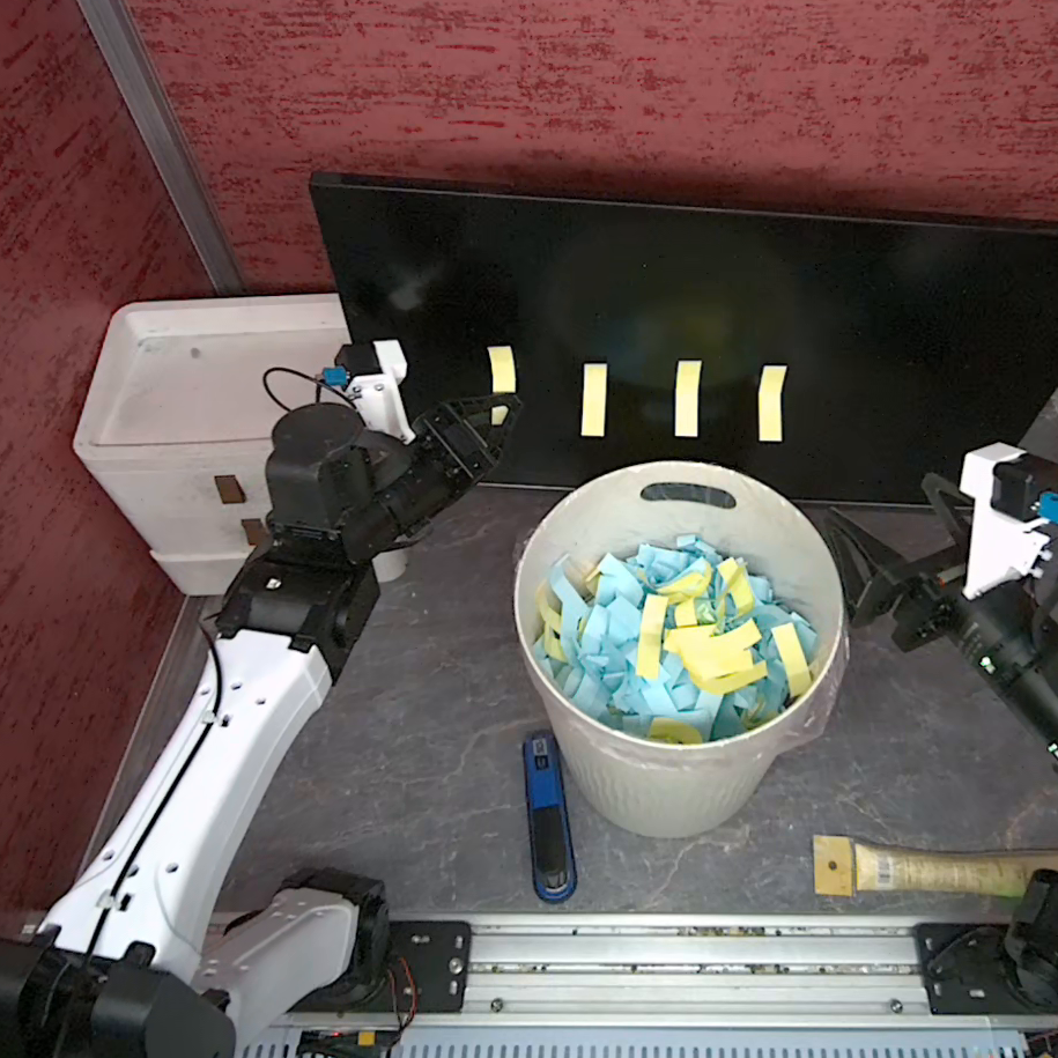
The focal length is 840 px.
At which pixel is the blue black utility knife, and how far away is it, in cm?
(545, 783), 83.0 cm
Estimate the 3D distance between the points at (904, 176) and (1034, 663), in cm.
69.8
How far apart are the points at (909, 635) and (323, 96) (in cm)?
84.3
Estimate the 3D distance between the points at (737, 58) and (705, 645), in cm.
62.2
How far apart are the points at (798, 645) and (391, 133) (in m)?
0.73
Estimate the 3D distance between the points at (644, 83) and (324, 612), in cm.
67.3
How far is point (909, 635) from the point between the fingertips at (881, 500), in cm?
10.8
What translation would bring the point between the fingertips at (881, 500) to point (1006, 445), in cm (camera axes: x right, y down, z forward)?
4.9, -3.9, -9.5
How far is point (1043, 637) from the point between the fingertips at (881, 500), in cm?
14.6
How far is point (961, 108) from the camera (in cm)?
95.0
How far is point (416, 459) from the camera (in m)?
0.64
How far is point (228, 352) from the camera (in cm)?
90.9
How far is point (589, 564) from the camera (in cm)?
81.0
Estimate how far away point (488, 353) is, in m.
0.71
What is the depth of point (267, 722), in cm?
47.9
